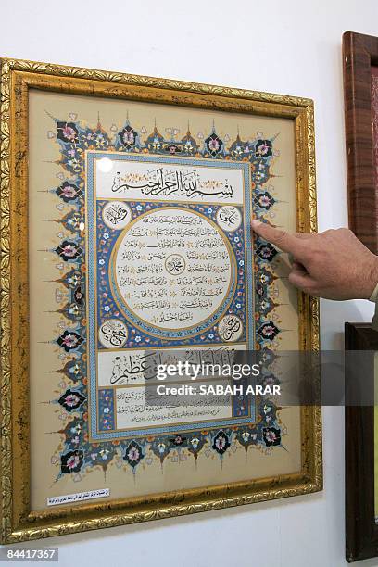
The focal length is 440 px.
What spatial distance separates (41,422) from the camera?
0.67 metres

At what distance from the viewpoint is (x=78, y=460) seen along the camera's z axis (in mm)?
684

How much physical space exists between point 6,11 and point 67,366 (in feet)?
1.84

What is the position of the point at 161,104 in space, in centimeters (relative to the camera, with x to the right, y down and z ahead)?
(-5, -30, 74)

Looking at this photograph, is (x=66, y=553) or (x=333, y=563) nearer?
(x=66, y=553)

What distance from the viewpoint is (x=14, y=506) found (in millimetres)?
645

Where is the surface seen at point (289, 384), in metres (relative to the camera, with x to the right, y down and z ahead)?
(0.18, 0.18, 0.80)

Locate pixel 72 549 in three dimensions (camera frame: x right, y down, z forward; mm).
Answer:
(-183, 420, 689)

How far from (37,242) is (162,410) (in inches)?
13.3

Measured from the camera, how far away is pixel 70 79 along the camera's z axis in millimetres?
688

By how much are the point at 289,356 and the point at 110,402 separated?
1.08ft

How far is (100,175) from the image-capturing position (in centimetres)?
71

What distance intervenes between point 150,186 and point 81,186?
113mm

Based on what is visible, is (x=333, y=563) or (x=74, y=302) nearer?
(x=74, y=302)

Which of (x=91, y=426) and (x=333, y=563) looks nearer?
(x=91, y=426)

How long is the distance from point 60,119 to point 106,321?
33 cm

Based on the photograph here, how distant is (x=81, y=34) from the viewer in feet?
2.35

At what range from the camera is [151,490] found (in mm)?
719

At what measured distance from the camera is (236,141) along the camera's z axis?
0.78 m

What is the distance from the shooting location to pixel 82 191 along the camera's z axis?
0.70m

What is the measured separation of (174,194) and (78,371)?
332 millimetres
